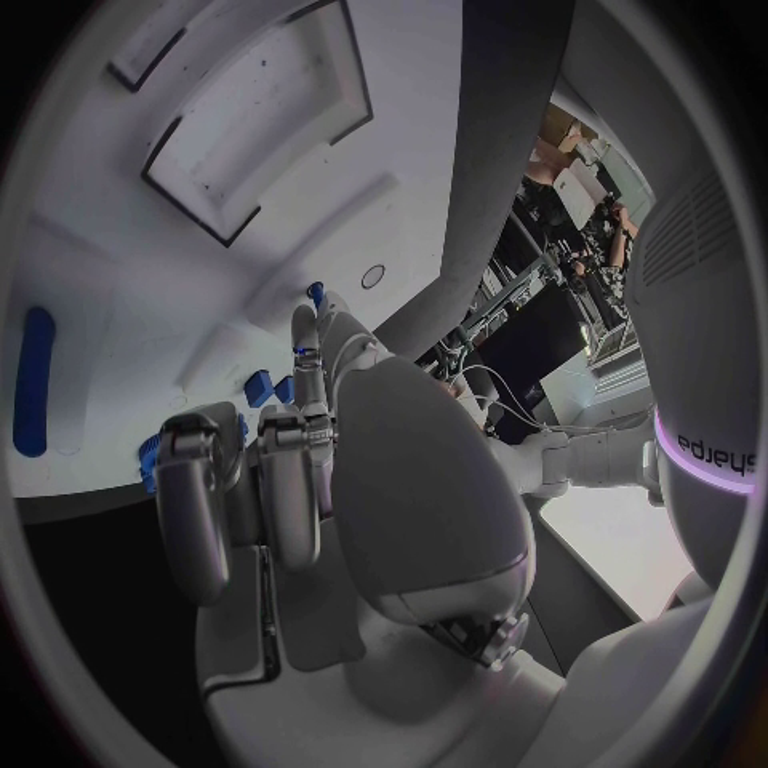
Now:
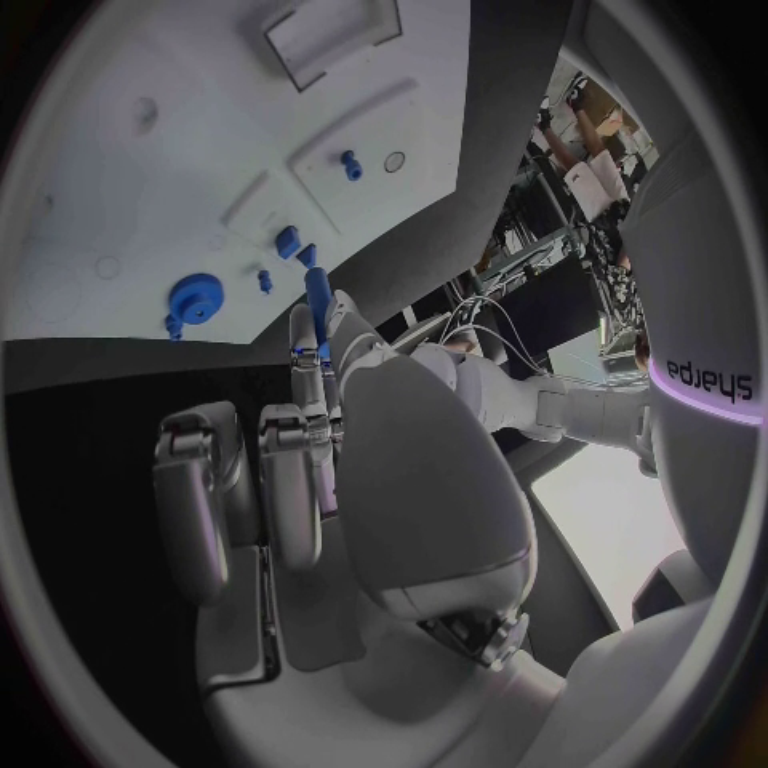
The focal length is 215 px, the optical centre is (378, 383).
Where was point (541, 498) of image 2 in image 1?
[551, 521]
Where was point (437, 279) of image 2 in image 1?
[424, 347]
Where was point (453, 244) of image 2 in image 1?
[438, 317]
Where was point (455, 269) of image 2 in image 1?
[441, 334]
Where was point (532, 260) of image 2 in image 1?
[511, 296]
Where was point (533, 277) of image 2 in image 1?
[515, 312]
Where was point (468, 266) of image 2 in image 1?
[453, 326]
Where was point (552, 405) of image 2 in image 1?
[557, 460]
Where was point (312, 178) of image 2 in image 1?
[276, 322]
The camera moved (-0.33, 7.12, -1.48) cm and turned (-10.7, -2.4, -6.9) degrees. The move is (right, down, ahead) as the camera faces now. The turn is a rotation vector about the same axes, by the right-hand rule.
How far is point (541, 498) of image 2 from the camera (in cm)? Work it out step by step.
In image 1: (551, 521)
Lens distortion: too large to triangulate
Depth ≈ 188.5 cm
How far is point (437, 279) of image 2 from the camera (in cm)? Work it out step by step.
In image 1: (424, 347)
Lens distortion: too large to triangulate
Depth ≈ 57.6 cm
